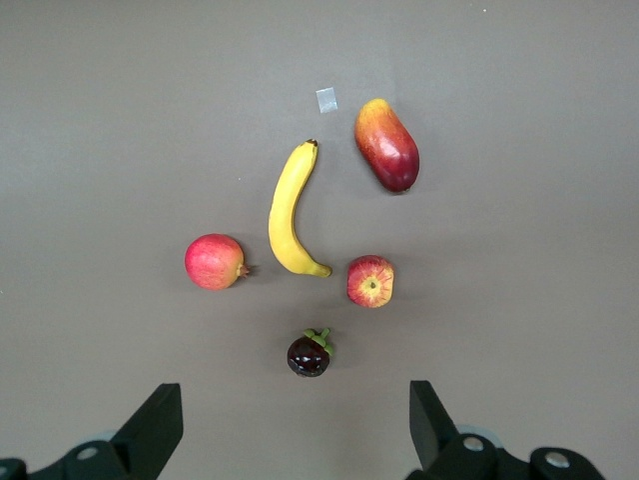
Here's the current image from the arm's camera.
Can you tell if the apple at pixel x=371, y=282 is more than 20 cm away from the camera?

Yes

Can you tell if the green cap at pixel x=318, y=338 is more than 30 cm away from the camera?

Yes

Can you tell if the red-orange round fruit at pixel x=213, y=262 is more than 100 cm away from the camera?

No

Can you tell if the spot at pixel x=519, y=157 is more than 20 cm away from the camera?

Yes

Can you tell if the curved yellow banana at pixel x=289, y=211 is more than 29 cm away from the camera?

Yes

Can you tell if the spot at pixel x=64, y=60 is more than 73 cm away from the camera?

No

